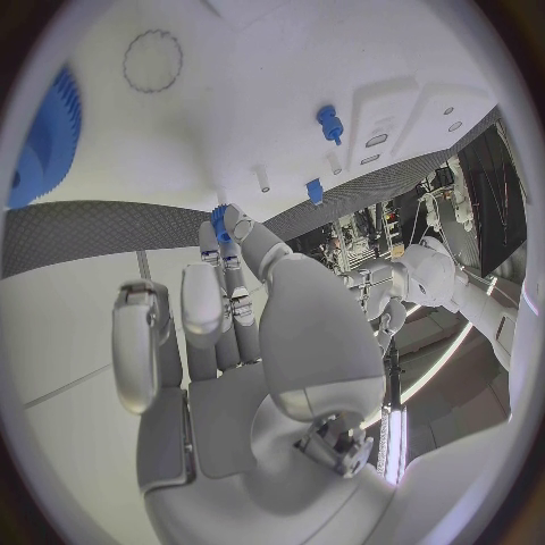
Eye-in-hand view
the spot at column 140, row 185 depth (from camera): 8.7 centimetres
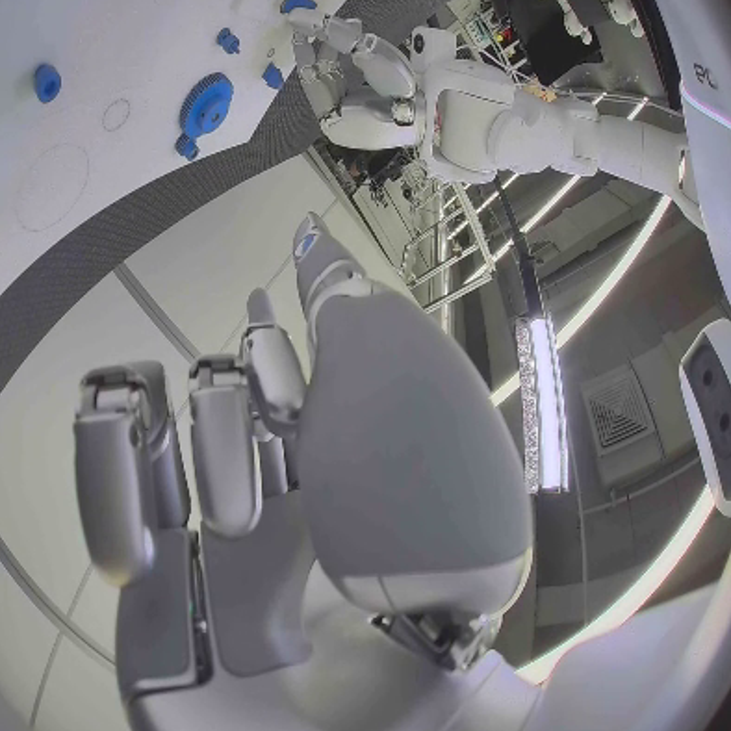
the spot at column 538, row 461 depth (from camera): 54.3 centimetres
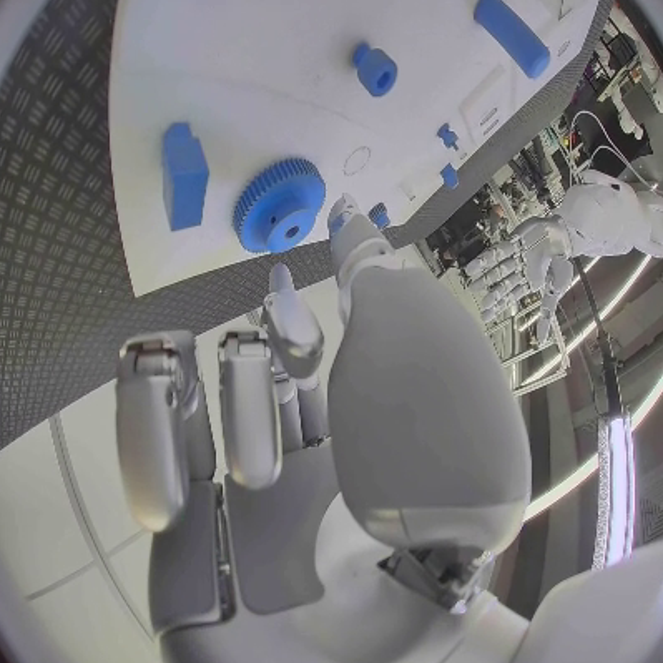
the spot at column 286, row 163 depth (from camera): 10.5 centimetres
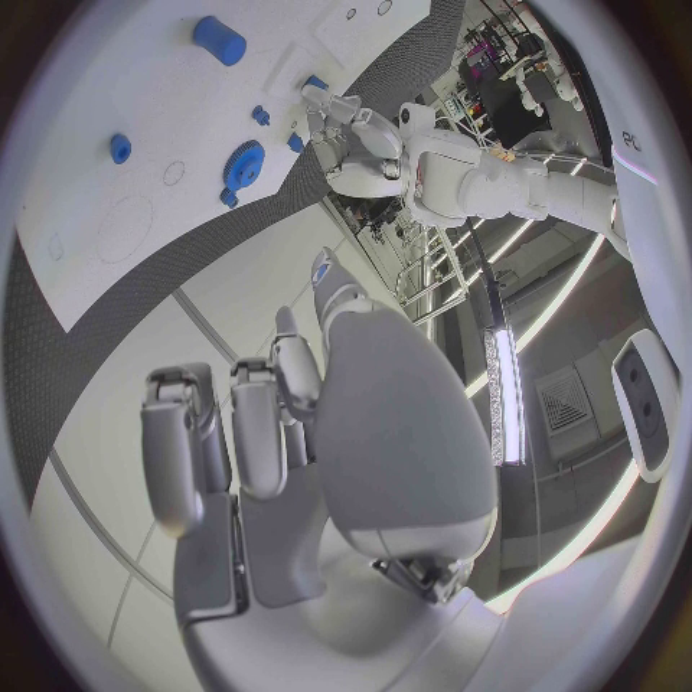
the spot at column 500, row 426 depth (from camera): 47.8 centimetres
